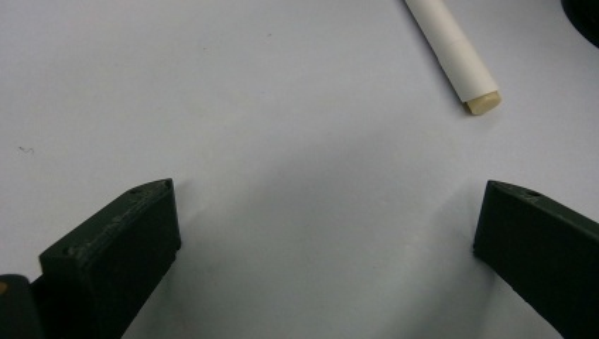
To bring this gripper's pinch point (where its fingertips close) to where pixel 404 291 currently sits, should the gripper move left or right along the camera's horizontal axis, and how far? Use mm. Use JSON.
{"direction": "right", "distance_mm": 22}

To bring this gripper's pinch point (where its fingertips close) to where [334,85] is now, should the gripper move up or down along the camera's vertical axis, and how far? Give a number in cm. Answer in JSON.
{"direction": "up", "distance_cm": 4.2}

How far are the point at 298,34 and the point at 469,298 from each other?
123 mm

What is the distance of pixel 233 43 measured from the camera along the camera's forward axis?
0.14 meters

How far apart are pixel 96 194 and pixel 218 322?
0.06 meters

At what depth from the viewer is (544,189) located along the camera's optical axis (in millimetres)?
107

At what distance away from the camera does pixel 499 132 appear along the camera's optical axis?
0.384 ft

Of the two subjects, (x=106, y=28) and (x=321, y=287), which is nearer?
(x=321, y=287)

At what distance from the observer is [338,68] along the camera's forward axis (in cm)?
13.1

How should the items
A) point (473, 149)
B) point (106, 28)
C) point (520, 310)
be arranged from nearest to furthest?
point (520, 310) < point (473, 149) < point (106, 28)

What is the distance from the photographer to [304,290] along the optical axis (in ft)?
0.30

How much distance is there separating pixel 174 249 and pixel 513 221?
0.09 metres

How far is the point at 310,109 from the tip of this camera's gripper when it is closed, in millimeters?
33

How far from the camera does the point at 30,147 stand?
11.4 cm

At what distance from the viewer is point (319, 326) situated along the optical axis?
0.292ft

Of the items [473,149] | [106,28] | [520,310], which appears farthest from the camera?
[106,28]

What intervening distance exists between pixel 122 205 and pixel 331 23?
119 mm

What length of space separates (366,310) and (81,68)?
0.486ft

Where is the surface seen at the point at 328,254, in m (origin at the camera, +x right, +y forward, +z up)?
(0.009, 0.098, -0.027)

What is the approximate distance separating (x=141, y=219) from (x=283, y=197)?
48 mm

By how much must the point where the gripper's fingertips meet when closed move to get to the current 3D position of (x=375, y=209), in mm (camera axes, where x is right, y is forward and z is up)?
(16, -10, -6)

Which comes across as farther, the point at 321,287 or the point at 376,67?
the point at 376,67

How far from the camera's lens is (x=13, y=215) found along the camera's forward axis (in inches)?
4.07

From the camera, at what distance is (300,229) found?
10.1 centimetres

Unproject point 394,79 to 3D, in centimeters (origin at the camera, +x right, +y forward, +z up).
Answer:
(4.0, 12.8, 3.8)

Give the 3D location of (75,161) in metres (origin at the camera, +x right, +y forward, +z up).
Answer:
(-0.083, 0.112, 0.003)

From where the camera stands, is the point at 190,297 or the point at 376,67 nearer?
the point at 190,297
